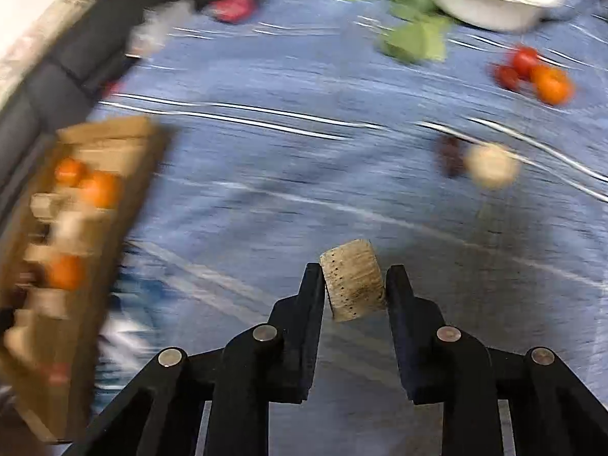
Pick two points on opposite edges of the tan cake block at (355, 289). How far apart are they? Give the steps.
Actual size ≈ 2.7 cm
Opposite edges: (342, 244), (363, 316)
Size in the image = √((363 - 342)² + (316 - 244)²) = 75 px
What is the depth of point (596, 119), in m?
0.185
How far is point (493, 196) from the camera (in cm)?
18.1
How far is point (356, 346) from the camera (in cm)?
15.2
